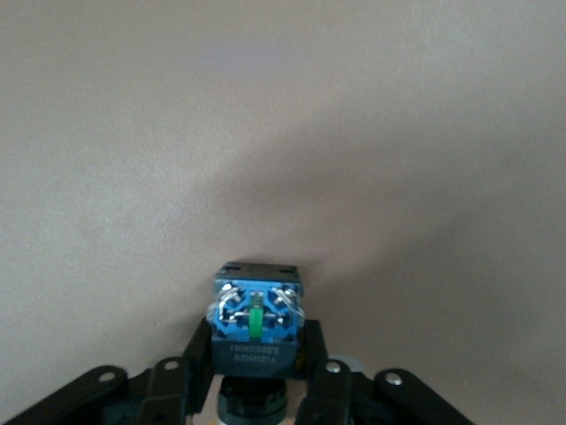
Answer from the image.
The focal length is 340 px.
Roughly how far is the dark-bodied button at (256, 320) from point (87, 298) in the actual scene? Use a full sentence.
Measured in 3D, the distance from the dark-bodied button at (256, 320) to point (87, 298) is 8.7 centimetres.
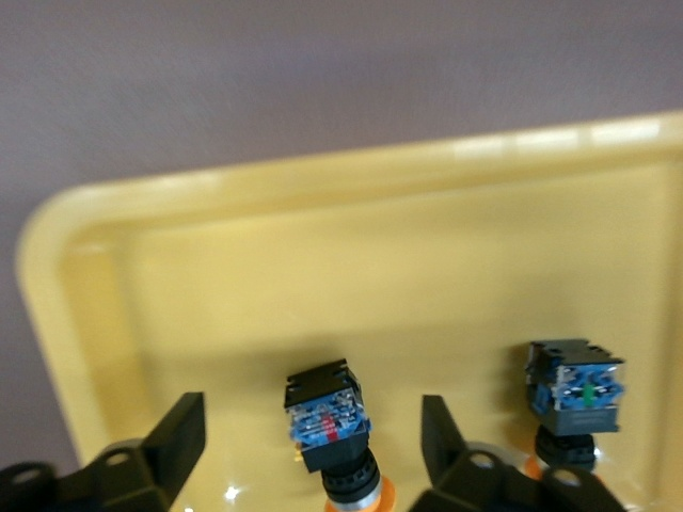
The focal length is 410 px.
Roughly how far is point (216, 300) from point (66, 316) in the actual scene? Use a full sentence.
Measured in 3D, the distance from point (216, 300) to point (66, 316) is 6.2 centimetres.
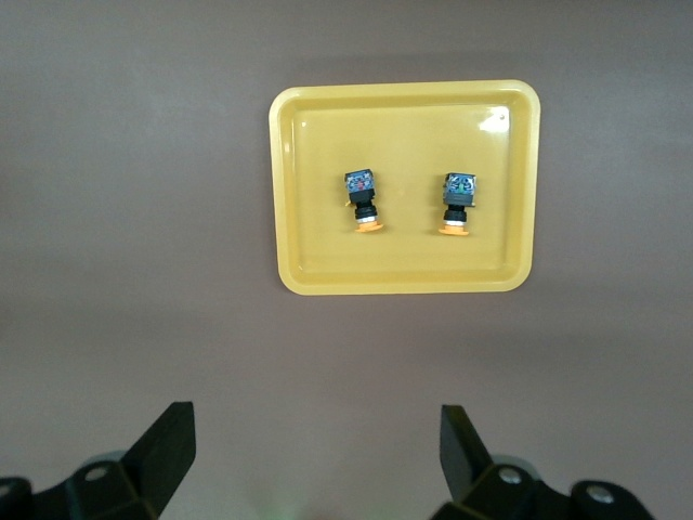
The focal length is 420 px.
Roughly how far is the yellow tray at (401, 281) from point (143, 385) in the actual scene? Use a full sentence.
Measured in 3D, the distance from the yellow tray at (401, 281) to point (143, 385) is 41.8 centimetres.
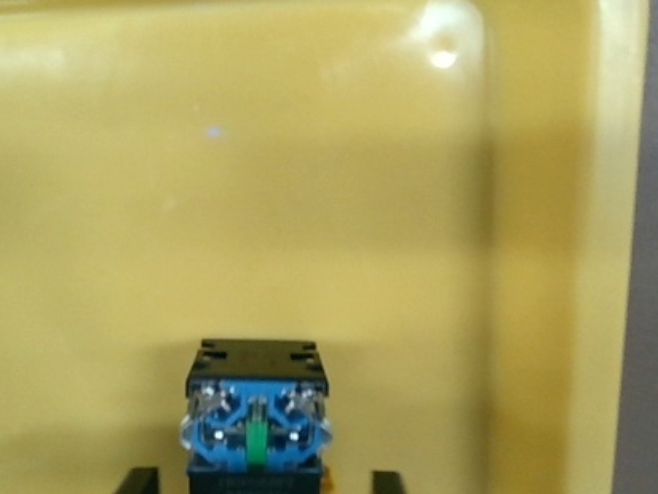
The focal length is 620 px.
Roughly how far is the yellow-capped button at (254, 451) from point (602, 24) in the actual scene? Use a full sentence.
Measured in 3D, the distance from the yellow-capped button at (254, 451) to point (602, 24) is 12.6 centimetres.
